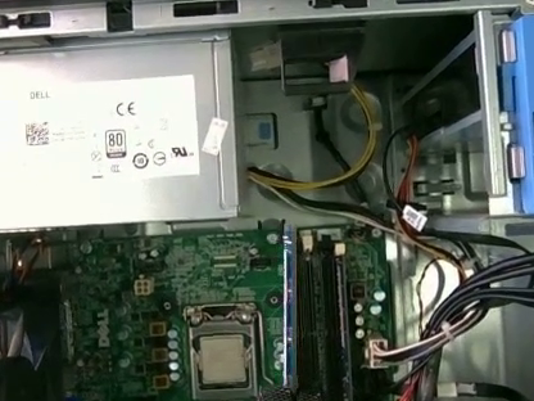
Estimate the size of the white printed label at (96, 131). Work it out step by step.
Real span: about 7.7 cm
Edges: (20, 136), (197, 125)
Apparent span = sqrt((197 - 20)^2 + (136 - 125)^2) = 177 px
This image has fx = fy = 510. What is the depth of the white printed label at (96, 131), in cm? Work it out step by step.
Distance from the camera = focal length * real span / apparent span = 510 * 7.7 / 177 = 22.2 cm
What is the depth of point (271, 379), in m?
0.352
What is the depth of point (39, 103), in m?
0.219
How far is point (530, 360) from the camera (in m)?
0.370
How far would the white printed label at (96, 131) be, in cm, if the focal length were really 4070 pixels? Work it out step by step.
Distance from the camera = focal length * real span / apparent span = 4070 * 7.7 / 177 = 177.1 cm
